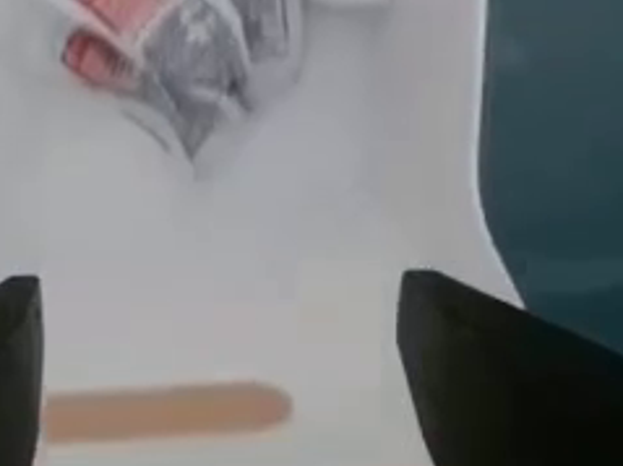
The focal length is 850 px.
Q: Does the point at [431, 417] lie farther from the camera than the point at [121, 134]? Yes or no?
A: No
Q: the point at [311, 407] or the point at [264, 76] nearer to camera
Tell me briefly.
A: Should be the point at [264, 76].
Q: How far off is the point at [475, 89] from whoever took this picture? Tell me briefly.
A: 22.1 cm or so.
Q: The point at [311, 407] is how far from the point at [71, 178]? Tell me briefly.
A: About 9.4 cm, straight-line.
Q: Could you estimate how far the point at [215, 298] is from the camera? Answer in a sentence.
A: That's 22.5 cm.
Q: Tell me the distance from the camera to the point at [71, 178]. Answer in a sentence.
A: That's 20.1 cm.
